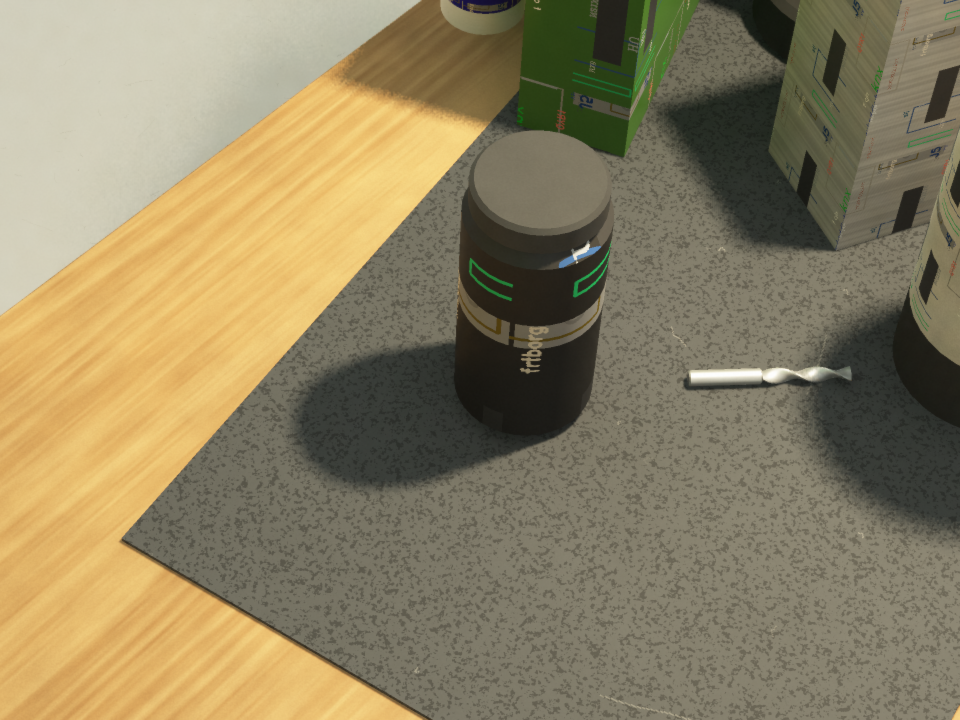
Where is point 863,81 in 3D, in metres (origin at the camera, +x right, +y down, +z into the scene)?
(0.174, -0.126, 0.922)

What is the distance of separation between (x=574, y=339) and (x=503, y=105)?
0.224m

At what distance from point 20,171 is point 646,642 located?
1423mm

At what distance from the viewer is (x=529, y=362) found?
87.3 cm

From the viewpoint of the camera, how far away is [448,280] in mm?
977

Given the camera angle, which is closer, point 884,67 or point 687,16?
point 884,67

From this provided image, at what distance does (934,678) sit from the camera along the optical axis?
85.3cm

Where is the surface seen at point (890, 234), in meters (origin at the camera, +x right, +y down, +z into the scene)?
(0.203, -0.062, 1.006)

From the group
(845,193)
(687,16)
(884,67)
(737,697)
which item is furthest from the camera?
(687,16)

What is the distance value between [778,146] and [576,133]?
102 mm

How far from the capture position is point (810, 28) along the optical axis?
3.135 ft

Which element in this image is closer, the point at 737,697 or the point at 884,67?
the point at 737,697

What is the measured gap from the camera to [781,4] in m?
1.058

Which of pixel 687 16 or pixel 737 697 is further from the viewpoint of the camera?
pixel 687 16

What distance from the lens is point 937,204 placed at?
0.883 metres

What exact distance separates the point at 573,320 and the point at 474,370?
5.9 cm

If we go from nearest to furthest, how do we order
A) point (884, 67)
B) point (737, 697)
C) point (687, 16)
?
point (737, 697), point (884, 67), point (687, 16)

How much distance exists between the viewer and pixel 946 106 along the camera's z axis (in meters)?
0.942

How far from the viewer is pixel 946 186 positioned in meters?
0.867

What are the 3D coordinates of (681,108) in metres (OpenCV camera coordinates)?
(0.104, -0.130, 1.055)

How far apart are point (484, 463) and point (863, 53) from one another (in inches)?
9.86

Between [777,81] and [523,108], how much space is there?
0.141 metres

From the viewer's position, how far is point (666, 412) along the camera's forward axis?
0.933 m
